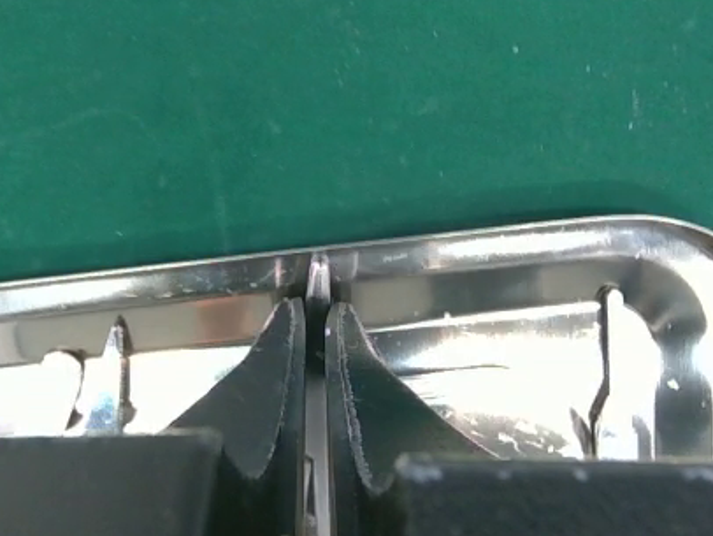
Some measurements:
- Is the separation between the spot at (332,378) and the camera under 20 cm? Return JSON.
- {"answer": true}
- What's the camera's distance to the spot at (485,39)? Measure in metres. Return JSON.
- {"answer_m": 0.136}
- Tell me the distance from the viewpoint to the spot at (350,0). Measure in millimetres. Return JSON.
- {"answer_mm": 133}
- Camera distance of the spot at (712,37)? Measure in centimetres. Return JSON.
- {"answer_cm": 13.8}
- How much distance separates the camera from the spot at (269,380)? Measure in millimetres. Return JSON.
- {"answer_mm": 100}
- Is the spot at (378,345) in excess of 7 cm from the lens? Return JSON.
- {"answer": true}
